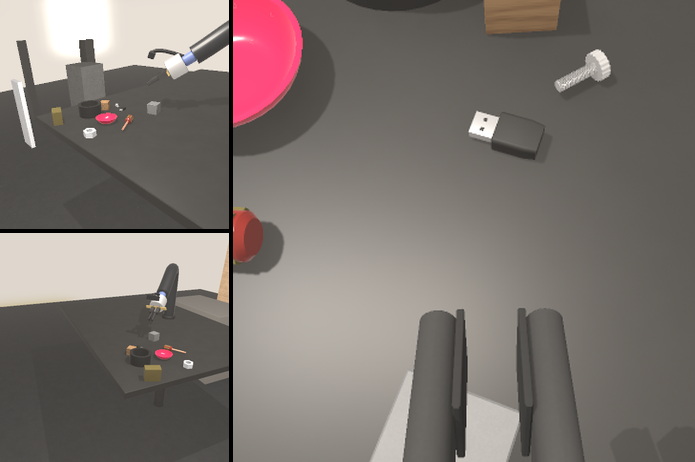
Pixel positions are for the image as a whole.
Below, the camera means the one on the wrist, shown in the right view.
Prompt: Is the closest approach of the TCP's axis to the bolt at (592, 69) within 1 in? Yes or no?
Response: No.

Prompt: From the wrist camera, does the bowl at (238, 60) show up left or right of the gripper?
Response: Left.

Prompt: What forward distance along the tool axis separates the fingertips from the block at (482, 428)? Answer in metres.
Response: Approximately 0.023 m.

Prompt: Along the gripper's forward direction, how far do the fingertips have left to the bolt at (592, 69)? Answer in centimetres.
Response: Approximately 17.8 cm.

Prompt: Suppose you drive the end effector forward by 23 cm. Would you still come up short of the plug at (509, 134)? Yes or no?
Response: No.

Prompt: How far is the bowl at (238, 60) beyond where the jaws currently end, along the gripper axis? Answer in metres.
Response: Approximately 0.194 m.

